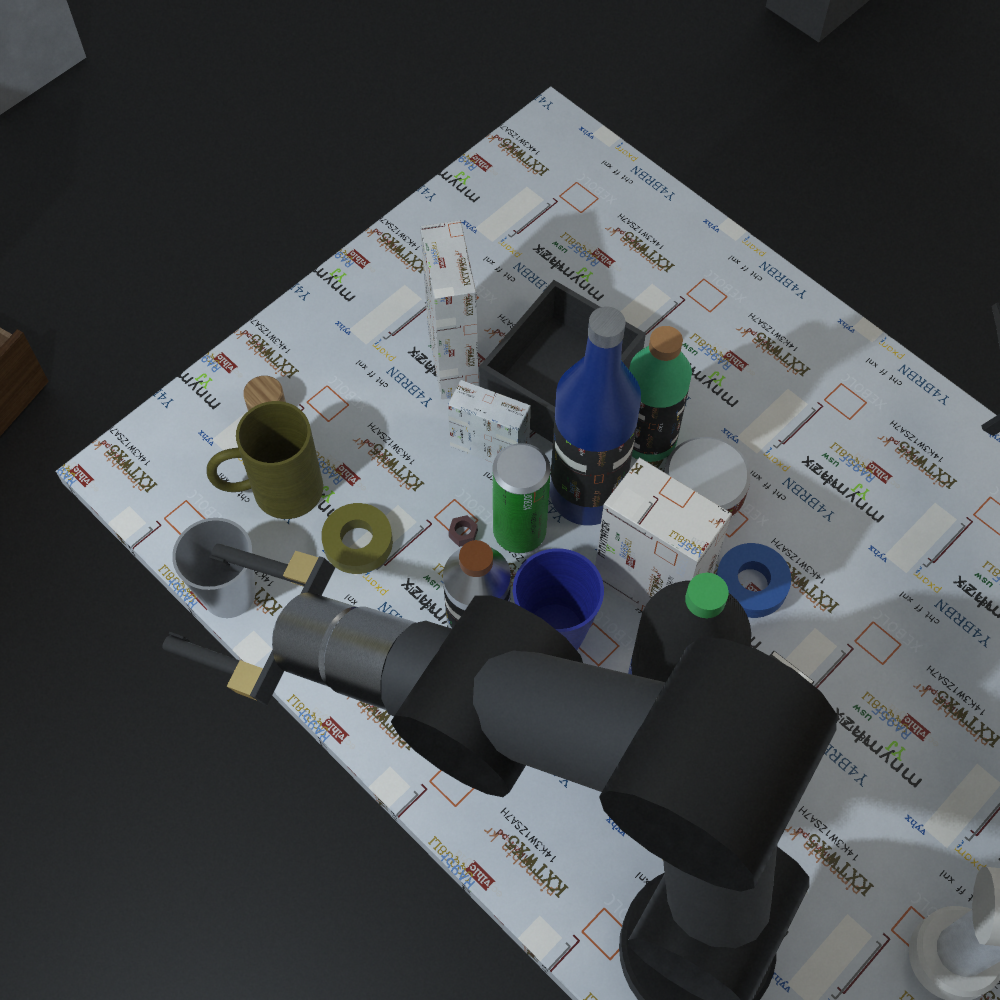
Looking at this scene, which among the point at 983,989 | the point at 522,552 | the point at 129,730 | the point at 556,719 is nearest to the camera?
the point at 556,719

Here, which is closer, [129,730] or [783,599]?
[783,599]

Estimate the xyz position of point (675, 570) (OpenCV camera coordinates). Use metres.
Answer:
(0.155, 0.062, 1.278)

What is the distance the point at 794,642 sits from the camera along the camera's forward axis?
137.9 cm

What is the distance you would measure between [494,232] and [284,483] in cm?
41.4

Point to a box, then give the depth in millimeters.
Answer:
[656, 534], 1250 millimeters

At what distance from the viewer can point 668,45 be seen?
8.939ft

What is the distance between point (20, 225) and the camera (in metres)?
2.529

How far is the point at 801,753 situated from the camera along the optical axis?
81.6 cm

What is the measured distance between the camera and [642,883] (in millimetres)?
1275

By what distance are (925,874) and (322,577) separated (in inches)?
23.46

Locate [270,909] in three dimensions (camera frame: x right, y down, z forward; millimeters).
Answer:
(-316, 564, 1989)

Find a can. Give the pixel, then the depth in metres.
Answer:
(711, 471), 1.425 metres

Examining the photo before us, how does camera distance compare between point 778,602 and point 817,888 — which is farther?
point 778,602

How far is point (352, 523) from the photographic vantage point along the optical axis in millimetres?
1424

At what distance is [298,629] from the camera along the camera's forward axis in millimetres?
1112

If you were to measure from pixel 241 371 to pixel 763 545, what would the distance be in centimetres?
57.0

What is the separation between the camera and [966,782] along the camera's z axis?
4.320 ft

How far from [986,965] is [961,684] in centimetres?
28.8
